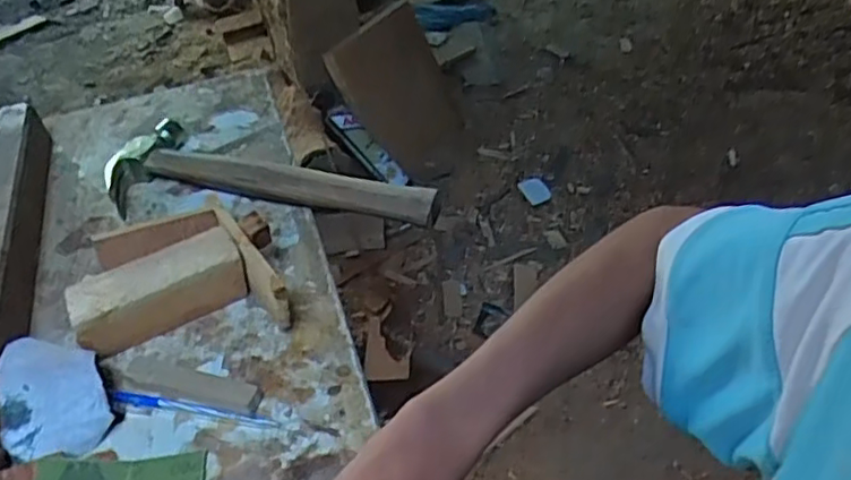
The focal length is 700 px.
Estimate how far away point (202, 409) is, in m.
0.470
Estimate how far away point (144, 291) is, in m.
0.506
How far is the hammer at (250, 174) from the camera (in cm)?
62.1
